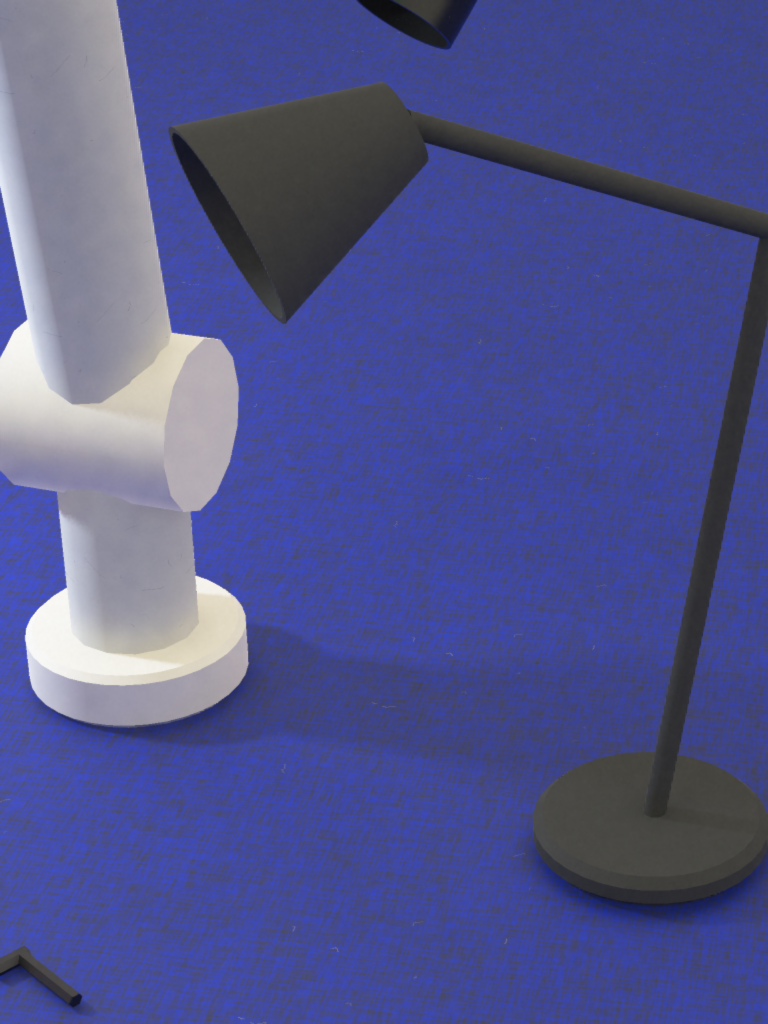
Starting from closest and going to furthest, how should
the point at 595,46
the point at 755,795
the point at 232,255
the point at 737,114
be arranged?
the point at 232,255, the point at 755,795, the point at 737,114, the point at 595,46

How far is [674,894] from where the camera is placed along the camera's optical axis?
1.32m

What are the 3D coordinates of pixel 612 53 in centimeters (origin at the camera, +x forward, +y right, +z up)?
(250.7, 21.9, 43.9)

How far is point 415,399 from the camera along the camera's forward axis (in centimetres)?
185.4

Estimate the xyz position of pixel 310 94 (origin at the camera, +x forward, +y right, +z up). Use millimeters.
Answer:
(2433, -68, 388)

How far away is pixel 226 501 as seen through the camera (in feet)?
5.67

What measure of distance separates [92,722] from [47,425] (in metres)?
0.18

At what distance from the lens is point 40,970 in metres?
1.29

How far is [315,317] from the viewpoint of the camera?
1985mm

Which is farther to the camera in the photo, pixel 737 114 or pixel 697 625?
pixel 737 114

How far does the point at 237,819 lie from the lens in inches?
55.38

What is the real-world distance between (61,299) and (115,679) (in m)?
0.23

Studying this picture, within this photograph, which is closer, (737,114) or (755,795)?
(755,795)

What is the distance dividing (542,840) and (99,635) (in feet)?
0.98

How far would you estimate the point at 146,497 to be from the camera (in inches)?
56.39

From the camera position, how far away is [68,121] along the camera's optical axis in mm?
1313

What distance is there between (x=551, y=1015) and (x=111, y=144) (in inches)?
19.20

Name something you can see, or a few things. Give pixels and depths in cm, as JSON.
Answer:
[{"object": "hex key", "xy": [39, 973], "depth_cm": 128.6}]
